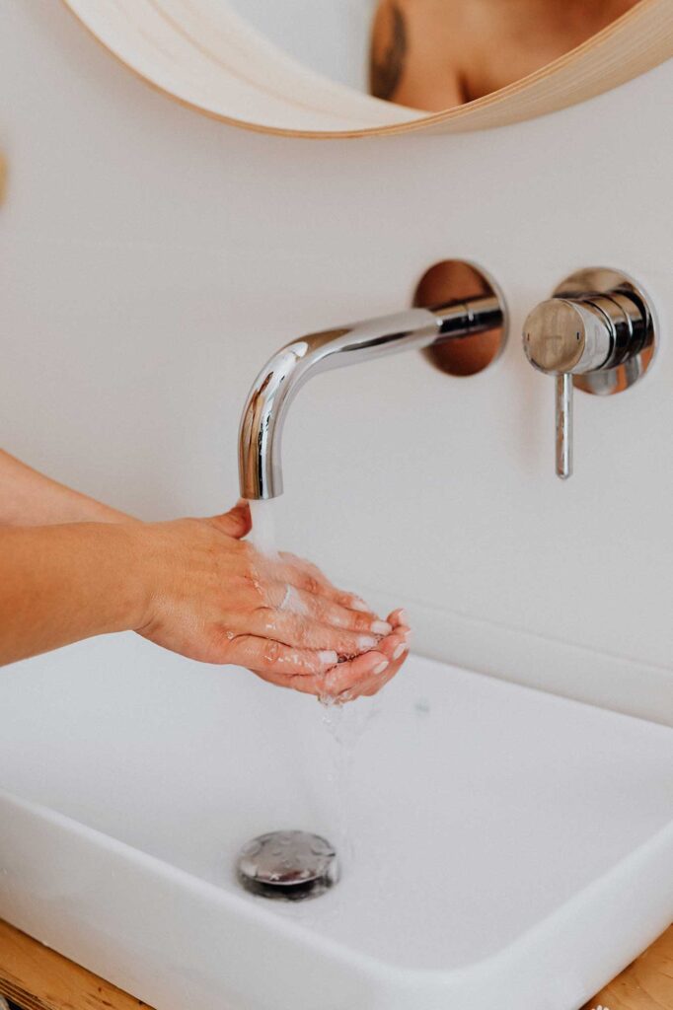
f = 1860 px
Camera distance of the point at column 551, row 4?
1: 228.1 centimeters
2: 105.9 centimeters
2
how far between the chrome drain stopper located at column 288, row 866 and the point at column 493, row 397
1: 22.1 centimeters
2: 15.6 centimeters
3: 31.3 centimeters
3
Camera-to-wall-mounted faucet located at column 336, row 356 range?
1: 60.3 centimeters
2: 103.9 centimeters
2
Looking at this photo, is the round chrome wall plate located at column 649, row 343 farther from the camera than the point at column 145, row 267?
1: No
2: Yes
1
